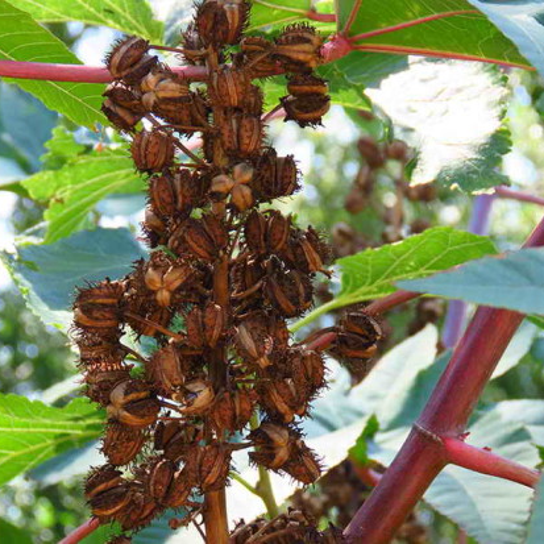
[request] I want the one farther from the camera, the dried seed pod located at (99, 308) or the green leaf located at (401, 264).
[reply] green leaf
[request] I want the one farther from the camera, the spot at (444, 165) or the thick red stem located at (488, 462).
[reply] spot at (444, 165)
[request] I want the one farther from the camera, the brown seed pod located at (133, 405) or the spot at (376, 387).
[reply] spot at (376, 387)
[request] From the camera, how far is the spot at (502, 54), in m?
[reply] 0.658
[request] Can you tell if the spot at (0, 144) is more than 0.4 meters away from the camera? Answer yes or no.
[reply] yes
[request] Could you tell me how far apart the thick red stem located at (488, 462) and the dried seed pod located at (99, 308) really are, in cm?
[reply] 15.7
